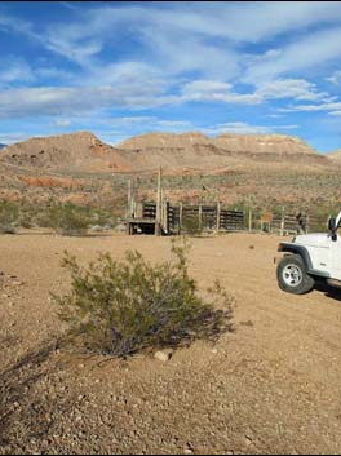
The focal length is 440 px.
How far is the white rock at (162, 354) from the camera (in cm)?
480.5
